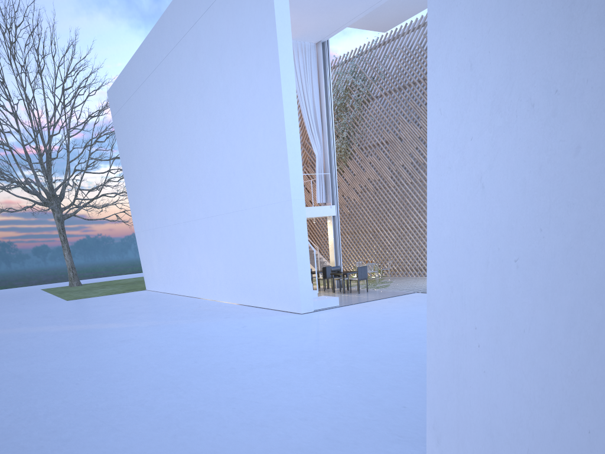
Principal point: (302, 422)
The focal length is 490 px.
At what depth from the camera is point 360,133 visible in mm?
9630

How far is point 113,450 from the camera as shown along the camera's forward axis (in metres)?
2.61

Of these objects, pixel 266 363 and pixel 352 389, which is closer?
pixel 352 389

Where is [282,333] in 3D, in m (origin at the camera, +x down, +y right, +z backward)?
(-0.97, -0.22, -5.30)

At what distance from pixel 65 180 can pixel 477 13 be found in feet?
57.7

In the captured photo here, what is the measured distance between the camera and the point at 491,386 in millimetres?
1711

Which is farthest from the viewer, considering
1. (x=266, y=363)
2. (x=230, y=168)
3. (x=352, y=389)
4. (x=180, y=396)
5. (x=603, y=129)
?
(x=230, y=168)

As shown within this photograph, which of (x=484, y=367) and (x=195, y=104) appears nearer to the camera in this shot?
(x=484, y=367)

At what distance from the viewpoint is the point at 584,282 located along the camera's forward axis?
135cm

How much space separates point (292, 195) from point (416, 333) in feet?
8.49

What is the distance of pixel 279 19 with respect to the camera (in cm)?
532

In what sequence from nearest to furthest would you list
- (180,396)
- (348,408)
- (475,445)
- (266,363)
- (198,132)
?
(475,445) < (348,408) < (180,396) < (266,363) < (198,132)

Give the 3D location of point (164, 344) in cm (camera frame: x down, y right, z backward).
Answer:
(-86, -152, -534)

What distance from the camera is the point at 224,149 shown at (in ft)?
23.1

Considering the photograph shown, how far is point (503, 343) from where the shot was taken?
162 centimetres

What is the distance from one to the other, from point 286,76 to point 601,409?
5.75 meters

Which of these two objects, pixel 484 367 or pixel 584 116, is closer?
pixel 584 116

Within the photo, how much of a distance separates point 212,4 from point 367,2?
2.01 metres

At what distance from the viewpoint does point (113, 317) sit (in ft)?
26.0

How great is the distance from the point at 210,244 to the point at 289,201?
111 inches

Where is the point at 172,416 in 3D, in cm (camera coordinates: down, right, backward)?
(-4, -81, -305)

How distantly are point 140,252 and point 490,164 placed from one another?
39.6 ft

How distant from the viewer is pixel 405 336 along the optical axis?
4.63 m
